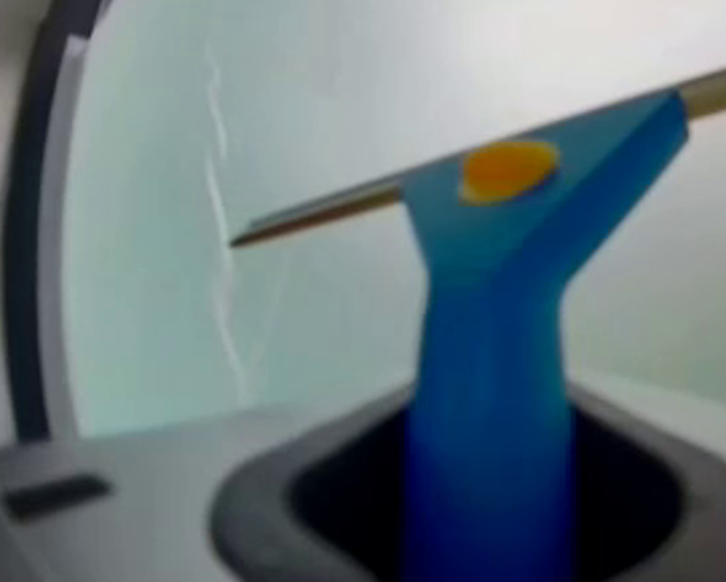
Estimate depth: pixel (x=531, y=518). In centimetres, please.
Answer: 7.4 cm.
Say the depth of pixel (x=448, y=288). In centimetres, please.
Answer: 8.9 cm.
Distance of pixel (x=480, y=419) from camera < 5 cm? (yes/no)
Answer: No.
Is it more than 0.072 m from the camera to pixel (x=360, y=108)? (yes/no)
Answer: Yes.
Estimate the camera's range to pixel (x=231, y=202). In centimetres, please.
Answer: 24.9 cm.
